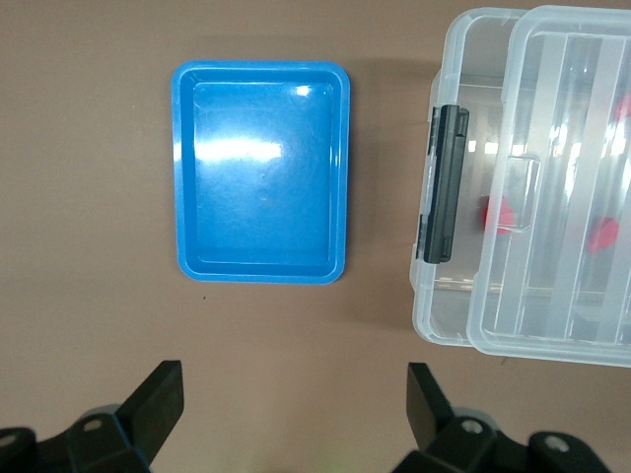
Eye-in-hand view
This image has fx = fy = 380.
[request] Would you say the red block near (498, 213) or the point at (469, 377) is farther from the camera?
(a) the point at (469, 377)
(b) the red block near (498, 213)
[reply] (a)
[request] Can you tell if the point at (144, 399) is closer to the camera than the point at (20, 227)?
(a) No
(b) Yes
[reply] (b)
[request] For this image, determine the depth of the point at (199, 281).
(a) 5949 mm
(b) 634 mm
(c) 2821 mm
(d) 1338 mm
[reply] (b)
